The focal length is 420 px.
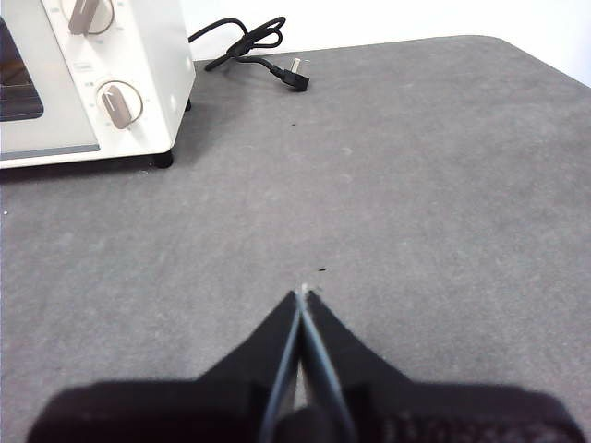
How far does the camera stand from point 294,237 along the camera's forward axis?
325mm

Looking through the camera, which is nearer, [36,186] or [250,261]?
[250,261]

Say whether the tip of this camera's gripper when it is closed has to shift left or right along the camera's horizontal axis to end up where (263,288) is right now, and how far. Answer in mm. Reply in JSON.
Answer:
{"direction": "left", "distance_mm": 27}

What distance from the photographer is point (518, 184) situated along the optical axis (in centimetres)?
36.4

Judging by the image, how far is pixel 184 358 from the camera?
244 mm

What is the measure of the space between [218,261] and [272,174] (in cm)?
12.4

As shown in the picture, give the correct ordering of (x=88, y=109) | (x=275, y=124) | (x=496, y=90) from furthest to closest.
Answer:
(x=496, y=90) > (x=275, y=124) > (x=88, y=109)

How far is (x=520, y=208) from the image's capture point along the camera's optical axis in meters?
0.338

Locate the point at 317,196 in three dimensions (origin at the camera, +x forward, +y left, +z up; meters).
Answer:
(0.368, -0.013, 0.021)

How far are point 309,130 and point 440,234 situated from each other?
21.4 cm

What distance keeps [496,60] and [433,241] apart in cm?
43.4

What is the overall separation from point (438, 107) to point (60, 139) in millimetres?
403

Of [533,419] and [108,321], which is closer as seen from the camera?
[533,419]

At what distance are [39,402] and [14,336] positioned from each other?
0.059 meters

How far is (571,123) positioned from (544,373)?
329 millimetres

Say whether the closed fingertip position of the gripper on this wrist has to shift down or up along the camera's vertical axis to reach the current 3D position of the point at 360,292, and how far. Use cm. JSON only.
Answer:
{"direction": "down", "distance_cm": 2.2}

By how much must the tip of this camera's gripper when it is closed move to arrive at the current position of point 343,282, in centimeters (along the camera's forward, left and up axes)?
(15.1, -2.8, -1.7)

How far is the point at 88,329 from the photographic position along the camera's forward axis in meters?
0.265

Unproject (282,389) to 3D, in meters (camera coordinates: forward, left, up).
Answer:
(0.091, 0.005, -0.037)

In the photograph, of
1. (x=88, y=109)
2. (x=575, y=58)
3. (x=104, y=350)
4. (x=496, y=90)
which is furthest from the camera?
(x=575, y=58)

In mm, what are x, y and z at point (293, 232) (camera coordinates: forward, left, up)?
(330, 8, -10)

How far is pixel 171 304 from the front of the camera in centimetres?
27.8

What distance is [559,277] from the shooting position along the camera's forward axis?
0.278 meters

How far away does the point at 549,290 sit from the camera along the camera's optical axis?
270mm

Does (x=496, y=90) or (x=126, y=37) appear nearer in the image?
(x=126, y=37)

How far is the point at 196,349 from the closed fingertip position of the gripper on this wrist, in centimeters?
14.1

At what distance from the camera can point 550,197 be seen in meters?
0.347
